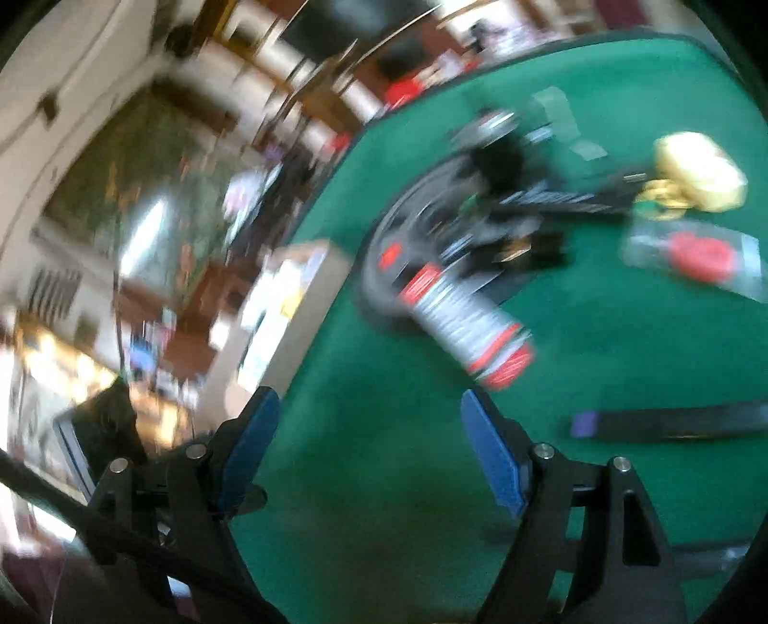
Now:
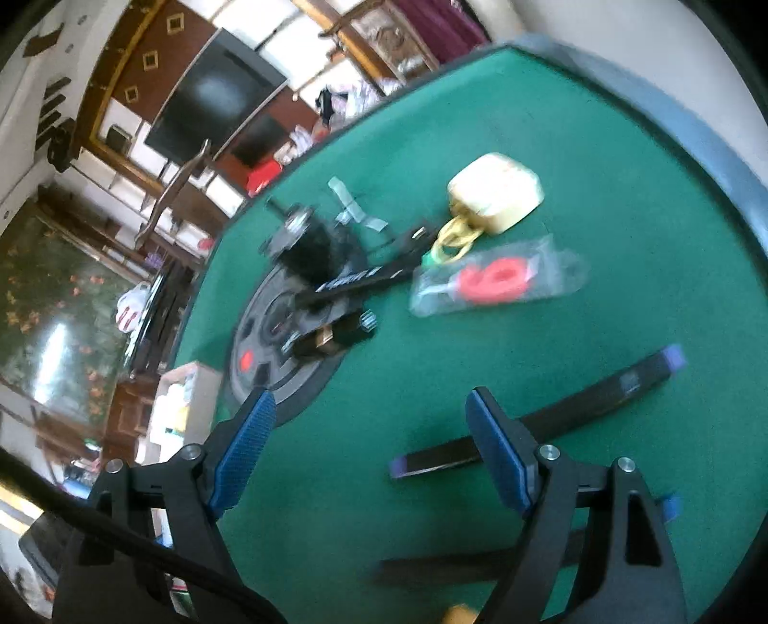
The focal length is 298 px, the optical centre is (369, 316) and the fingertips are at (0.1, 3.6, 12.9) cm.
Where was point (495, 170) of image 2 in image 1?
[707, 150]
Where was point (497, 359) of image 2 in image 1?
[701, 338]
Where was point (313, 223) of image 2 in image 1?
[512, 126]
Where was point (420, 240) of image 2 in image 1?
[633, 185]
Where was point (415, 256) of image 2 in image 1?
[625, 199]
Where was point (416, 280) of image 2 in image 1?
[628, 223]
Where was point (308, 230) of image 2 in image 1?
[510, 133]
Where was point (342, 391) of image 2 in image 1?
[524, 316]
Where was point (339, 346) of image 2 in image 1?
[525, 267]
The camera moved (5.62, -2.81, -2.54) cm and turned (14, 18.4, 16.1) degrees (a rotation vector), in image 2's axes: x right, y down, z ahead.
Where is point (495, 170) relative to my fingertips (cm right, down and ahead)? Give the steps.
Same point in image 1: (707, 150)
Lens distortion: too large to triangulate
Depth ≈ 17.3 cm
Right of the camera ≈ 8.7 cm
Down from the camera ≈ -10.1 cm
From the fingertips = (right, down, depth) − fingertips = (8.7, -10.1, 17.3) − (0.1, 3.6, 12.9) = (8.6, -13.7, 4.4) cm
Is that point where the fingertips would close? no
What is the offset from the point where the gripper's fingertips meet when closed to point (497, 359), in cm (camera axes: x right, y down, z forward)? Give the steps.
Same point in image 1: (701, 338)
Lens distortion: too large to triangulate
Depth ≈ 14.2 cm
Right of the camera ≈ 6.6 cm
Down from the camera ≈ 2.2 cm
From the fingertips = (right, down, depth) − fingertips = (6.6, 2.2, 14.2) − (0.1, 3.6, 12.9) = (6.5, -1.4, 1.3) cm
Is that point where the fingertips would close? no
